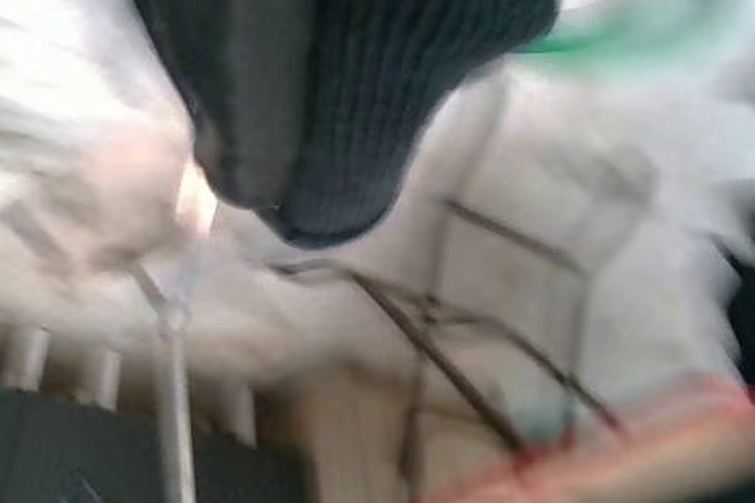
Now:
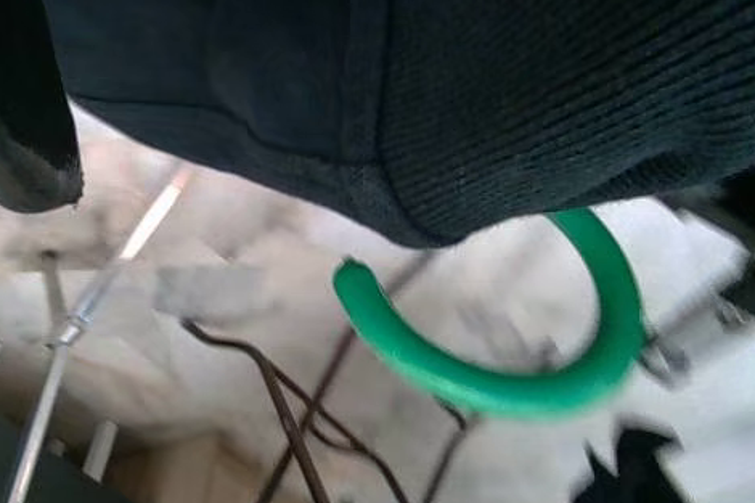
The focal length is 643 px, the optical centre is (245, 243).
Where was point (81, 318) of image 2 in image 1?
[183, 302]
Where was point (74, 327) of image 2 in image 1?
[180, 312]
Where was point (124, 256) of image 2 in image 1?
[201, 231]
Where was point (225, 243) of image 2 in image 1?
hidden
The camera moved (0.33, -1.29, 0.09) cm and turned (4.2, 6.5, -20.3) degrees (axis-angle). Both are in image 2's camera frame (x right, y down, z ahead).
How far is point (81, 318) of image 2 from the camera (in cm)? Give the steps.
Match in image 1: (183, 302)
Lens distortion: small
With the camera's turn undone = (183, 302) rotated by (-4.2, -6.5, 20.3) degrees = (83, 312)
Parallax in y = 312 − 318 = -6 px, too small to triangulate
Depth by eye ≈ 99.9 cm
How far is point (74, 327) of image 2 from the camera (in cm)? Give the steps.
Match in image 1: (180, 312)
Lens distortion: small
With the camera's turn undone = (180, 312) rotated by (-4.2, -6.5, 20.3) degrees = (77, 320)
Parallax in y = 320 − 327 = -7 px, too small to triangulate
Depth by eye ≈ 99.8 cm
